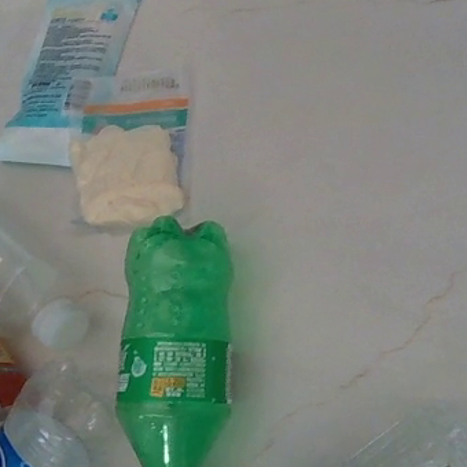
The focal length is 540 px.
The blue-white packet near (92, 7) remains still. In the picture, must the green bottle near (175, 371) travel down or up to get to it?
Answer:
up
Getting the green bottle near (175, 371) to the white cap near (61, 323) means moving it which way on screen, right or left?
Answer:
left
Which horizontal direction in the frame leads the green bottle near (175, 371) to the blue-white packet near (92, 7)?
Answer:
left
